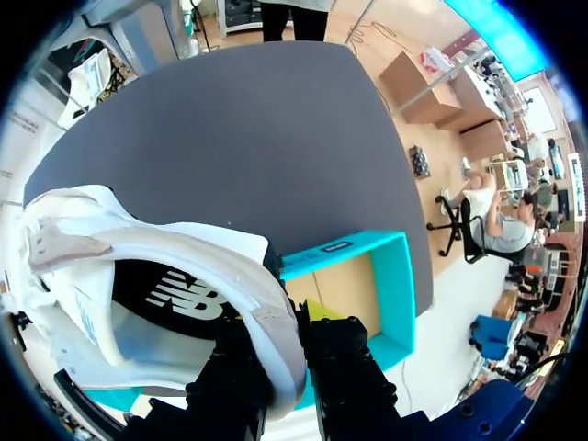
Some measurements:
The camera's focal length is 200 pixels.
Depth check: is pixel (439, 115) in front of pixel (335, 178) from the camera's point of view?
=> no
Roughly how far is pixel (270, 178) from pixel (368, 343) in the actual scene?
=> 48.2 cm
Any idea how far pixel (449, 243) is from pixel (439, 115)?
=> 126.0 cm
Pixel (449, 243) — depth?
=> 136.5 cm
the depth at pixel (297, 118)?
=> 42.1 cm
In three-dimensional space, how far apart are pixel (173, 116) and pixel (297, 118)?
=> 31.4 cm
